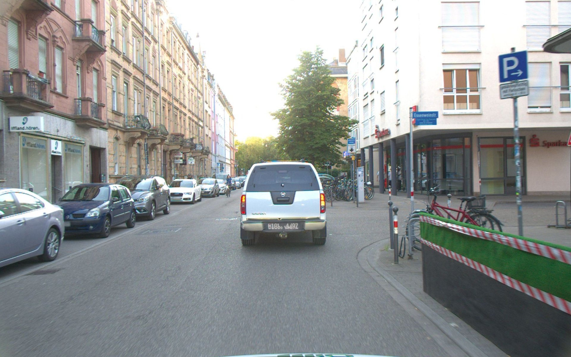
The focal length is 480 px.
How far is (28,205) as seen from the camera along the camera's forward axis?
9.31 meters

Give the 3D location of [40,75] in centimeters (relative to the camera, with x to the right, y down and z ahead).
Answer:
(-1002, -383, 1926)

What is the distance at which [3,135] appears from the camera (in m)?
16.6

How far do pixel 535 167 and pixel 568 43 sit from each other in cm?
1839

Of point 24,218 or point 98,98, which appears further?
point 98,98

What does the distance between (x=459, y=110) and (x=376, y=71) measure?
413 inches

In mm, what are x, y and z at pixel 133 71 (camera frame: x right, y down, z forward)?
(-10682, -6747, 32718)

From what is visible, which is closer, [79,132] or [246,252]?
[246,252]

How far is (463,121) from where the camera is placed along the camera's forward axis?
889 inches

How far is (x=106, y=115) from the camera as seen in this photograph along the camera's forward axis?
27.1 meters

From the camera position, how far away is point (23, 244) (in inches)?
333

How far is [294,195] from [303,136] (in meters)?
34.0

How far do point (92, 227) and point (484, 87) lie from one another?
1807 cm

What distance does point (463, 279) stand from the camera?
523 centimetres

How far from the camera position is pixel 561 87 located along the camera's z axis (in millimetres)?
22819

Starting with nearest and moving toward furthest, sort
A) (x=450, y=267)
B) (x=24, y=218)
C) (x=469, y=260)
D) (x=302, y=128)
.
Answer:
1. (x=469, y=260)
2. (x=450, y=267)
3. (x=24, y=218)
4. (x=302, y=128)

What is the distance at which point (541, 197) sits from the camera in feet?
76.7

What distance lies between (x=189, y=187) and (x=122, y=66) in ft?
28.2

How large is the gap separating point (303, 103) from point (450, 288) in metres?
38.0

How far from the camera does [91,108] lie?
74.7 ft

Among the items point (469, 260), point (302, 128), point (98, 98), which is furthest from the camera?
point (302, 128)

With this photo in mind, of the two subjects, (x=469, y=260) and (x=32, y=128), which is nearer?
(x=469, y=260)

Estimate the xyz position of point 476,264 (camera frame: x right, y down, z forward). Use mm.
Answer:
(1900, 864, 4899)
